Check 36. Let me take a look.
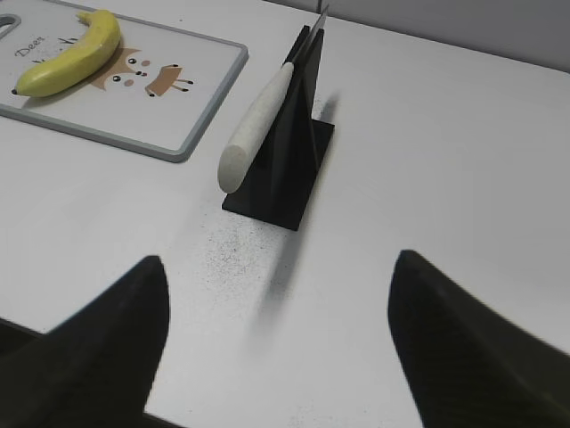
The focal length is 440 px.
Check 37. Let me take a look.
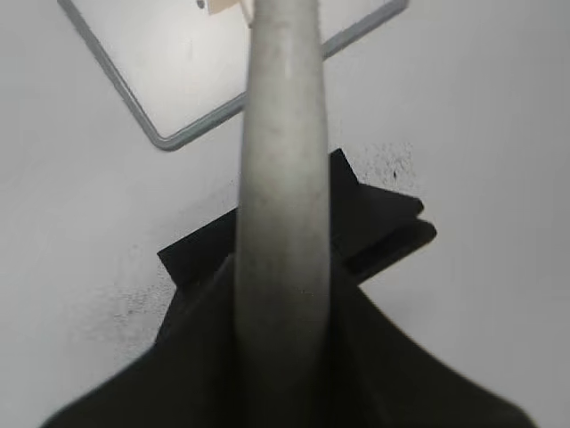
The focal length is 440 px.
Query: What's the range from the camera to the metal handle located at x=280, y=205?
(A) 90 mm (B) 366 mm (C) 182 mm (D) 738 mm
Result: A
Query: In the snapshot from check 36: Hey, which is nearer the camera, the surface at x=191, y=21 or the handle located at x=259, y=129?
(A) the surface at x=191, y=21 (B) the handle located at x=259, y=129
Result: B
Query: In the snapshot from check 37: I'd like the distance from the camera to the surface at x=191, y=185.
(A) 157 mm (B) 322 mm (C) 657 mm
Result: B
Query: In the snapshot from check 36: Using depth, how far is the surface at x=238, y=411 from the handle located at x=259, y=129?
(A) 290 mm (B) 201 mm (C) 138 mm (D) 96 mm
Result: B
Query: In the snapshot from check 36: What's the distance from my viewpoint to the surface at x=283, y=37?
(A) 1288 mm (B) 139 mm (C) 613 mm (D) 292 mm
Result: C
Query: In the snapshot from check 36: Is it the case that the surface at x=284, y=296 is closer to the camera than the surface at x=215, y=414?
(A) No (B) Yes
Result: A
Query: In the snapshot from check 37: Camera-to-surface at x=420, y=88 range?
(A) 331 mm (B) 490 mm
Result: A
